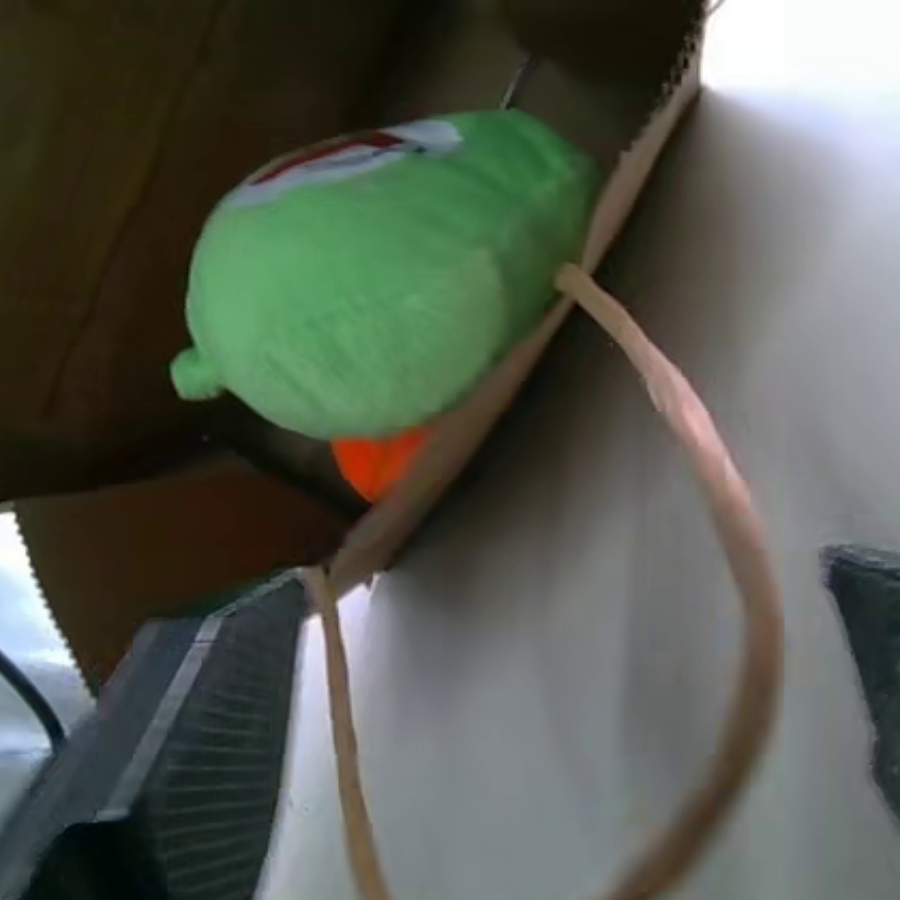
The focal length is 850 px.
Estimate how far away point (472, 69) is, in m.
0.247
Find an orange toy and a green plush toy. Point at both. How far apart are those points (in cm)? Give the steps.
Orange toy: at (373, 466), depth ≈ 21.3 cm
Green plush toy: at (365, 277), depth ≈ 16.6 cm
Offset across the image ≈ 3.5 cm
Depth offset = 21.3 − 16.6 = 4.7 cm
Total distance = √(offset across the image² + depth offset²) = √(3.5² + 4.7²) = 5.9 cm
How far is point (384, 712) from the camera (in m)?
0.257
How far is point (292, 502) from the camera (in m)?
0.273
